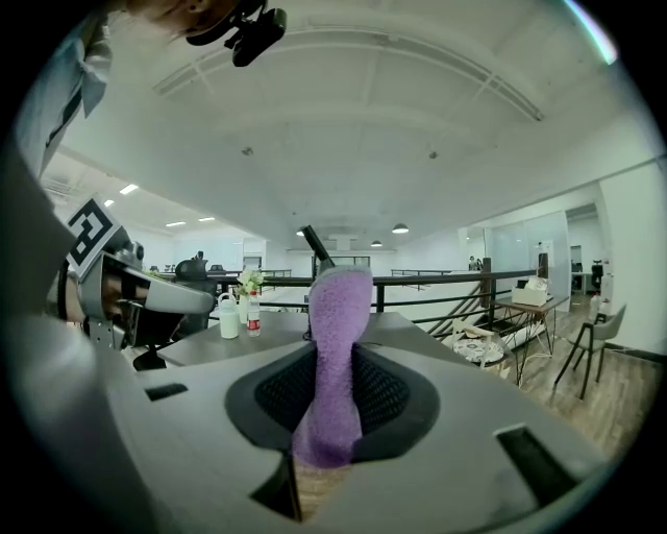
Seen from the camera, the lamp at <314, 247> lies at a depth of 2 ft.
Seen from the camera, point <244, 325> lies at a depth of 3 ft.
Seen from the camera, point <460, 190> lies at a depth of 10 ft.
